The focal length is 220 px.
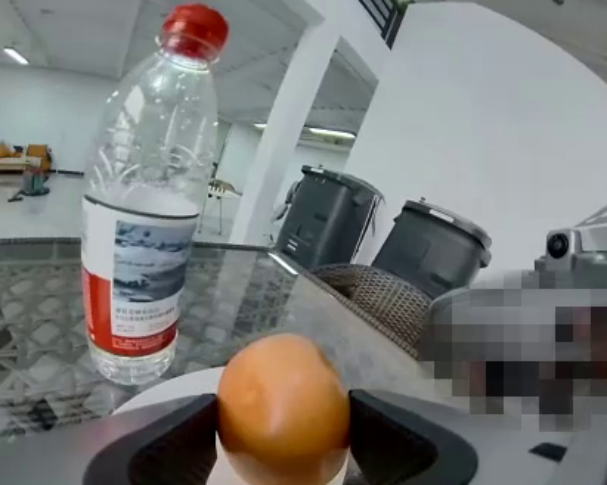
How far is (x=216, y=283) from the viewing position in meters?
0.31

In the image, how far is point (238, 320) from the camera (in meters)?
0.25

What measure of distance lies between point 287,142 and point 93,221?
193.5 centimetres

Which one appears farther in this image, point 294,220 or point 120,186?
point 294,220

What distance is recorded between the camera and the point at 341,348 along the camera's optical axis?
0.27 meters

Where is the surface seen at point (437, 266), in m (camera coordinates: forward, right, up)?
(1.090, 0.705, -0.101)

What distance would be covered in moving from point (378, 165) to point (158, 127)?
236.5 cm

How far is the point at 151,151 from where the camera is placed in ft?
0.29

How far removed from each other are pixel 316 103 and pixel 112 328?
4740 mm

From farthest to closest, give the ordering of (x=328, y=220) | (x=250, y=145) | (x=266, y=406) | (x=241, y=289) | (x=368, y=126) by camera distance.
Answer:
(x=250, y=145), (x=368, y=126), (x=328, y=220), (x=241, y=289), (x=266, y=406)

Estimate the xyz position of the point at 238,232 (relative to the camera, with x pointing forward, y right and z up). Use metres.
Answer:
(1.929, -0.569, 0.101)

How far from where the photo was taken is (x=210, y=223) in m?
3.88

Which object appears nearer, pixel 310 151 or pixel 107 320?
pixel 107 320

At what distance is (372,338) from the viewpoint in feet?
1.05

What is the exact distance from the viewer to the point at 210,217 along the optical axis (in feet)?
13.86

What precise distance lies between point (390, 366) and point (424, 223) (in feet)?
3.54

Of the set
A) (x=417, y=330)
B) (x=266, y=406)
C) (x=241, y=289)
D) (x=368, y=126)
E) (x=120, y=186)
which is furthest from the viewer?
(x=368, y=126)

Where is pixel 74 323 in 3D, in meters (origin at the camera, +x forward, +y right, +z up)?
(0.137, -0.215, -0.066)

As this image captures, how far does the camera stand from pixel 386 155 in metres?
2.15

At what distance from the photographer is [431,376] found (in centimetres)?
27.5

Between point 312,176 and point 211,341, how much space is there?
161.0cm

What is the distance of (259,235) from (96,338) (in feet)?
6.28

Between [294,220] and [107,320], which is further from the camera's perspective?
[294,220]
